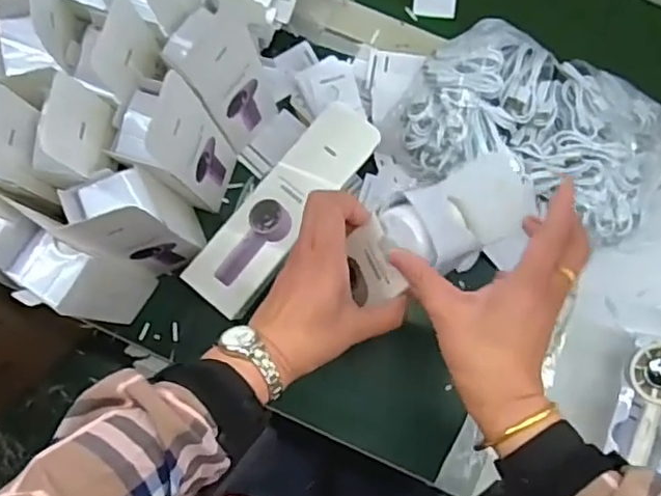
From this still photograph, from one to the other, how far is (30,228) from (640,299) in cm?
59.6

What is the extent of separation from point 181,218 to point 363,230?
0.210m

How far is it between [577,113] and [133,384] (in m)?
0.508

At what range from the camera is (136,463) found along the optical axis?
0.360 metres

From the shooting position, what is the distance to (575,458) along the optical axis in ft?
1.320

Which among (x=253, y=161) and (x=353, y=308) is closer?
(x=353, y=308)

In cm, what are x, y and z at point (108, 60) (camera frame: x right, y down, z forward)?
(-17.6, -14.7, 51.3)

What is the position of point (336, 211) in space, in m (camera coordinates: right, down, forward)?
(0.004, -0.026, 0.471)

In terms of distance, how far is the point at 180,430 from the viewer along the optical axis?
382 mm

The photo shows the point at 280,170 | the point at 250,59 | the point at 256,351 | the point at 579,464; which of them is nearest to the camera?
the point at 579,464

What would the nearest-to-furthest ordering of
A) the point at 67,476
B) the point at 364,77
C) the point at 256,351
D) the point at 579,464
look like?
1. the point at 67,476
2. the point at 579,464
3. the point at 256,351
4. the point at 364,77

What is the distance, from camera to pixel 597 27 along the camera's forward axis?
766mm

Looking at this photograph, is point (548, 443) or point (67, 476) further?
point (548, 443)

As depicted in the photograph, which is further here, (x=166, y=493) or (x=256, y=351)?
(x=256, y=351)

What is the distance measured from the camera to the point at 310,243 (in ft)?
1.544

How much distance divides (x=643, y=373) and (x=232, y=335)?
1.319 ft

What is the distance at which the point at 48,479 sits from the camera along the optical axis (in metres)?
0.335

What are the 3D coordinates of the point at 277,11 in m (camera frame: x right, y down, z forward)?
(-0.056, -0.248, 0.690)

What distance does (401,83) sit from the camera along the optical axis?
70.9 centimetres

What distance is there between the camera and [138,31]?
533 millimetres

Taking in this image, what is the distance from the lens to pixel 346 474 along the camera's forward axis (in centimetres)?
119.3

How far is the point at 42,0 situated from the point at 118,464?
0.370 meters

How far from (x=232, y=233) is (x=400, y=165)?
0.635 feet
